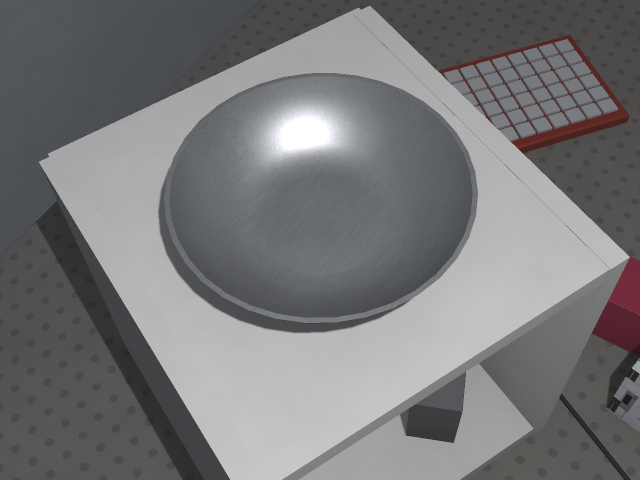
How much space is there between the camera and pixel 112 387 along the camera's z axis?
75.0 centimetres

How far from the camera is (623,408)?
0.706m

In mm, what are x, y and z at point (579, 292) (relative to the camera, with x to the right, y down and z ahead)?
(150, 30, 496)

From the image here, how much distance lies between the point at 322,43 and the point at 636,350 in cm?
38.7

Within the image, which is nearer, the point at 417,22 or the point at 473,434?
the point at 473,434

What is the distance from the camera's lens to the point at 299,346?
0.475 metres

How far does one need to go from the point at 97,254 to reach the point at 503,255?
0.242 metres

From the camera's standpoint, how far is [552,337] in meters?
0.599

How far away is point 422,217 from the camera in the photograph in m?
0.508

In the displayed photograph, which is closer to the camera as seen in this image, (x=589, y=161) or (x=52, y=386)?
(x=52, y=386)

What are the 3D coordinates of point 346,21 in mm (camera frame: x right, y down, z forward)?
(19, -159, 621)

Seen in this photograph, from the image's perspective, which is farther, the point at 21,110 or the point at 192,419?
the point at 21,110

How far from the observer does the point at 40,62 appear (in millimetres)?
984

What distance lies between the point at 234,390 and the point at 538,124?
54.0cm

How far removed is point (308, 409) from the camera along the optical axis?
0.454 m

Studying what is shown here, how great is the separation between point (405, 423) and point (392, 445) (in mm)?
22

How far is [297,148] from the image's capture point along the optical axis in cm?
54.4

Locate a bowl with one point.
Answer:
(321, 197)
